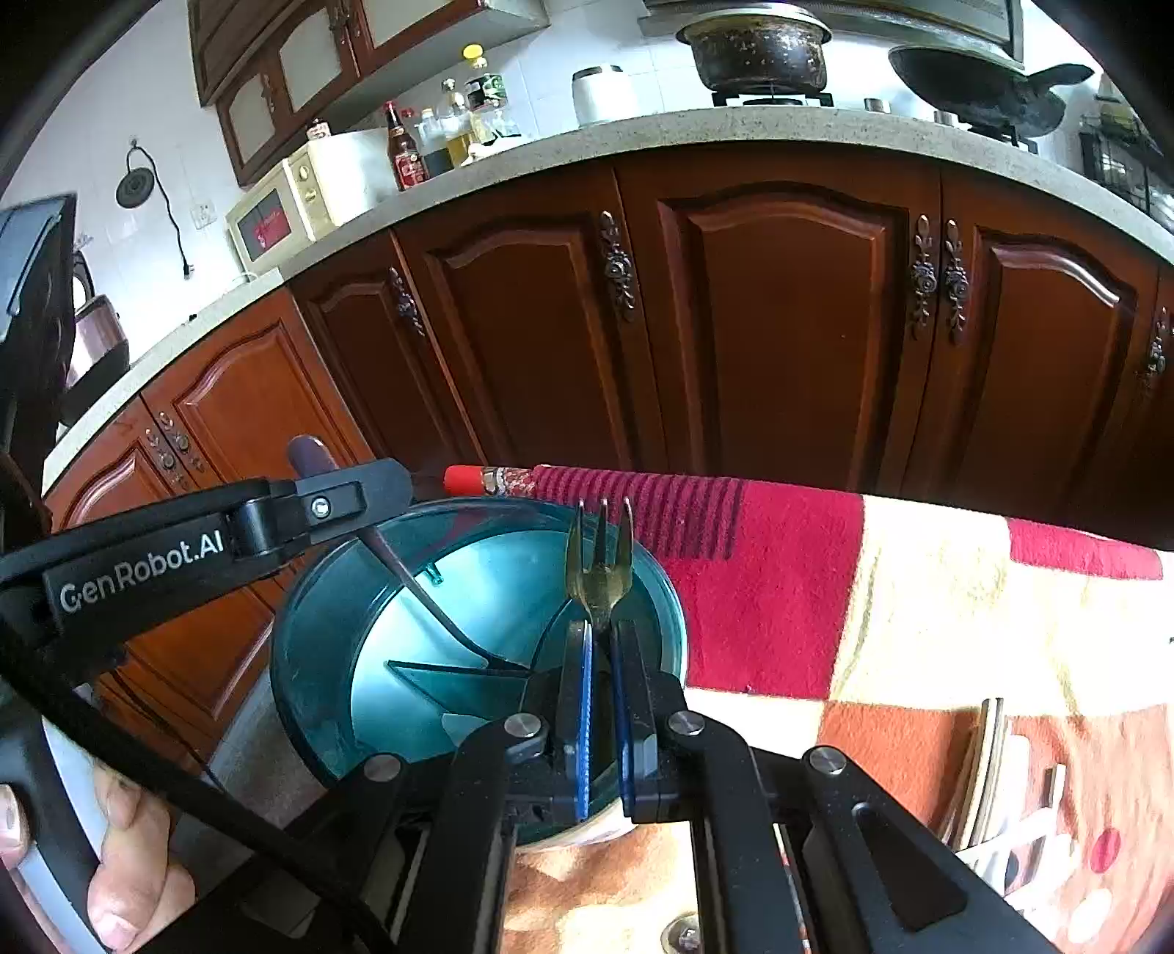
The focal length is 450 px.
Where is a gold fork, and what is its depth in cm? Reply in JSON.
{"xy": [601, 584], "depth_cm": 13.5}
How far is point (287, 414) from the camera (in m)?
0.852
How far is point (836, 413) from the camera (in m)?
0.570
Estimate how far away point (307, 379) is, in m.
0.877
